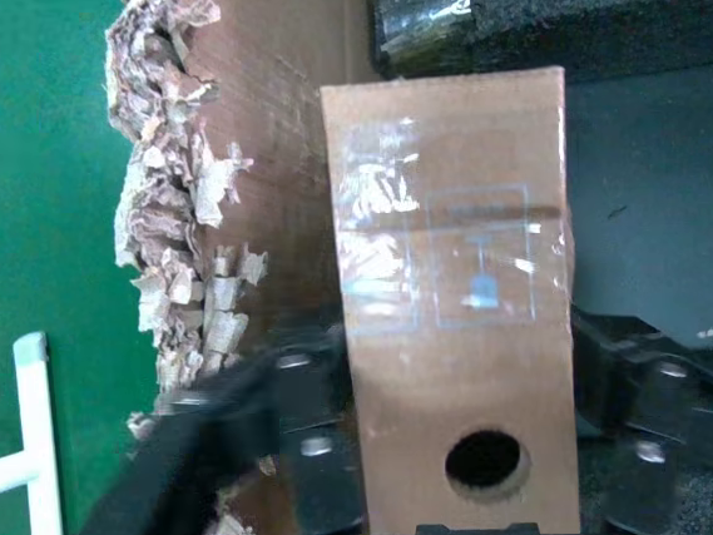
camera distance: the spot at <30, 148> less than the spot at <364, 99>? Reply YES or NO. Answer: NO.
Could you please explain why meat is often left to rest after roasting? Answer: Resting lets the juices settle back through the meat, so less is lost when it is carved.
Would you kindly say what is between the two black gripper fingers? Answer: A brown cardboard box with a round hole in it is between the gripper fingers.
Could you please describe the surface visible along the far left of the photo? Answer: It is a plain green surface.
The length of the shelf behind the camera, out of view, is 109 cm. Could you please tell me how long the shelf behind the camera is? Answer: The shelf behind the camera is 109 cm long.
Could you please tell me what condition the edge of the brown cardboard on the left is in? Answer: Torn and ragged.
